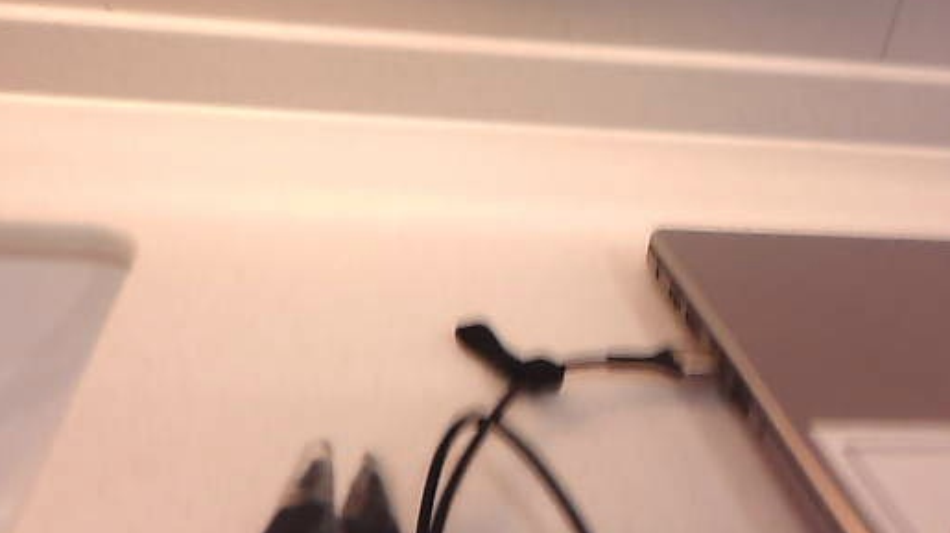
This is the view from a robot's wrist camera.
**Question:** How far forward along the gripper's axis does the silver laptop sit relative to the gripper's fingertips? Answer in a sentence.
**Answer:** The gripper's remaining advance to be level with the silver laptop is 17.6 centimeters.

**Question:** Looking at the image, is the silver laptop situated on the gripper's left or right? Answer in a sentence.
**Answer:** In the photo, the silver laptop is found to the right of the gripper.

